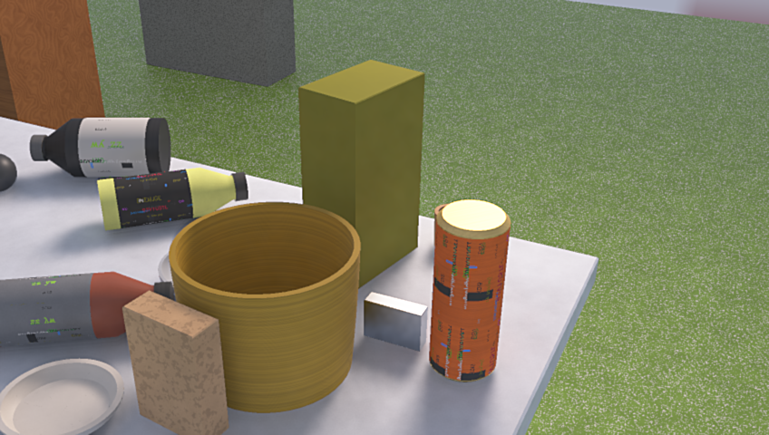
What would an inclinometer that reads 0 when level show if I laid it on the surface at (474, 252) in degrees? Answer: 90
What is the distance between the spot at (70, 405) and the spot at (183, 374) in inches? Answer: 4.5
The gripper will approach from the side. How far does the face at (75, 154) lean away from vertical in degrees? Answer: 11
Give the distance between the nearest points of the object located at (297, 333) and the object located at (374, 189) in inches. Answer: 1.8
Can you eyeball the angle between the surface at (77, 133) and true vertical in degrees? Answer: 52
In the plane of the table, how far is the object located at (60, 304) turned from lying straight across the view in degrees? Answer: 10
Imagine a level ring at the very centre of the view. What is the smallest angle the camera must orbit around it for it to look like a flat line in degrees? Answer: 28
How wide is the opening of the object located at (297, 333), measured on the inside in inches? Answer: 5.1
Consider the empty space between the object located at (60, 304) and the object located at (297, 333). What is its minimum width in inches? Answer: 0.9
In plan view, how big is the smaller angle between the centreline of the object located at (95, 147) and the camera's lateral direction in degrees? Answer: 3
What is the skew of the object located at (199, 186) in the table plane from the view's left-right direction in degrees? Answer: 20
